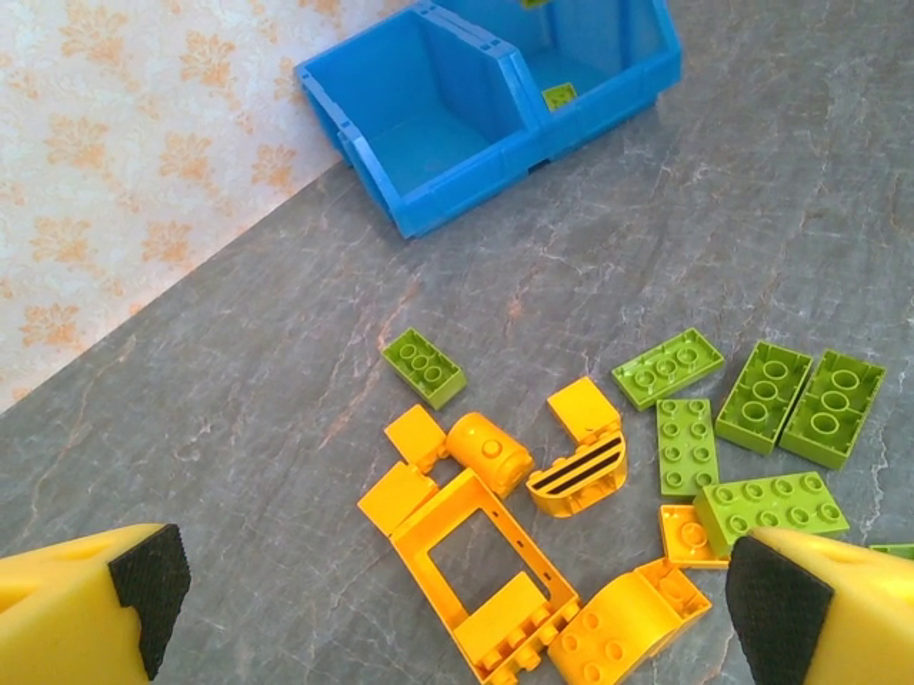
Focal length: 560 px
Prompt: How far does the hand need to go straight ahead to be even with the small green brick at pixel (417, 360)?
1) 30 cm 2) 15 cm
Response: 1

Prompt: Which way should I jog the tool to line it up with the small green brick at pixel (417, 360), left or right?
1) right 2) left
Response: 2

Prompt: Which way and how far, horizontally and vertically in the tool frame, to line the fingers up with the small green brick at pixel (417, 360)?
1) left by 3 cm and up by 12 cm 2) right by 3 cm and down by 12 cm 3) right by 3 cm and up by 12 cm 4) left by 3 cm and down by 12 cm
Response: 4

